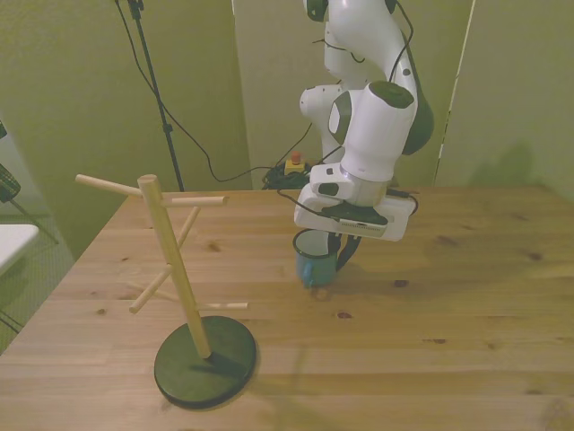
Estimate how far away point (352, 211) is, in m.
0.605
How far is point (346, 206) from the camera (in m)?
0.589
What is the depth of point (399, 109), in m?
0.486
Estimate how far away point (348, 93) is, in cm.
58.6
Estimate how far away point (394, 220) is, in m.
0.612
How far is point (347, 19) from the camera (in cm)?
64.6
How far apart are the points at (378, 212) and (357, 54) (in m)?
0.329
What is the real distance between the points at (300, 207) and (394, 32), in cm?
37.0
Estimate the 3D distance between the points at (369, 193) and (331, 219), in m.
0.090
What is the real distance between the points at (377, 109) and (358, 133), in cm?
4.4
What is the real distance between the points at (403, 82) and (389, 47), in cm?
7.4
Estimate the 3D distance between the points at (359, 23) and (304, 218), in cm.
37.0
